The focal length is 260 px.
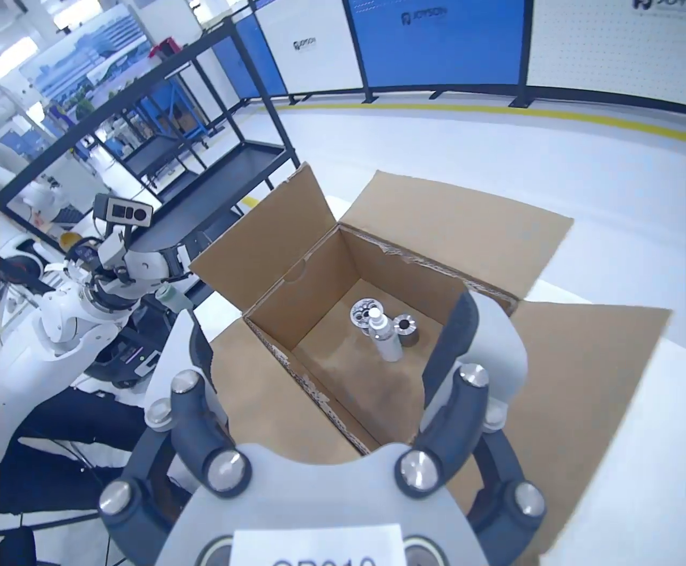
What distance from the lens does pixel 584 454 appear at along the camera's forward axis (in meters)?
0.162

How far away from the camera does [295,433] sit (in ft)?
0.908

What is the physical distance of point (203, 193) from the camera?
91.1 centimetres

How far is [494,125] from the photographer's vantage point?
1.746 meters

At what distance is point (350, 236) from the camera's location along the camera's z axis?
463mm

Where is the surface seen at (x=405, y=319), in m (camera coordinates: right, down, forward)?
(0.120, 0.056, 0.421)

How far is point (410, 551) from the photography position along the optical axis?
0.050m

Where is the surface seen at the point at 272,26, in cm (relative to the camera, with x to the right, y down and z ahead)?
(-65.5, -297.2, 273.4)

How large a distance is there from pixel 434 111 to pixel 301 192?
2.393m

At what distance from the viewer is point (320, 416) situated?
280mm

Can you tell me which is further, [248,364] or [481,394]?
[248,364]

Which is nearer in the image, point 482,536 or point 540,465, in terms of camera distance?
point 482,536

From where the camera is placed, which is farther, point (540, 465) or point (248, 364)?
point (248, 364)

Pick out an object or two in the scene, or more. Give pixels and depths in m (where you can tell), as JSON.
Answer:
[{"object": "bottle", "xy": [382, 336], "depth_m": 0.380}, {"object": "small metal cylinder", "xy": [405, 327], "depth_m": 0.432}, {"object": "disc", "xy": [366, 313]}]

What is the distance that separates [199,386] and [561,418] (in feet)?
0.827

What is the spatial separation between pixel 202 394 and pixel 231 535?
3.7 centimetres

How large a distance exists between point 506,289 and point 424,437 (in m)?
0.283

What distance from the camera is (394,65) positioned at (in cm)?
221.8
